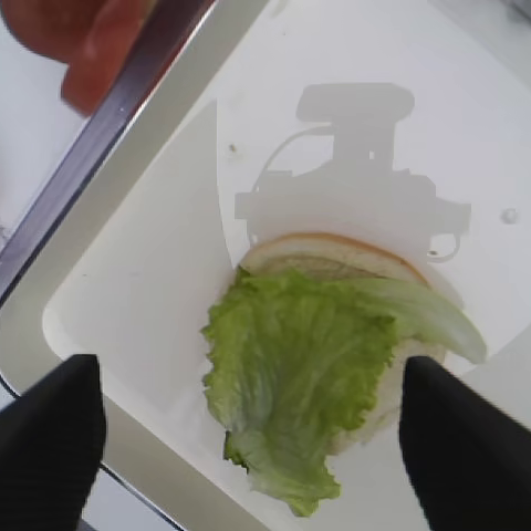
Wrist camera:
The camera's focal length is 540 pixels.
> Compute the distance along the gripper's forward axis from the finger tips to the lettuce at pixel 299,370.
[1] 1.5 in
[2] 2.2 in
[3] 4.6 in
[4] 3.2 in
2
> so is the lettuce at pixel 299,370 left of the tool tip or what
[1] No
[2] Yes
1
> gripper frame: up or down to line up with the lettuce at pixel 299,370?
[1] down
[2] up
1
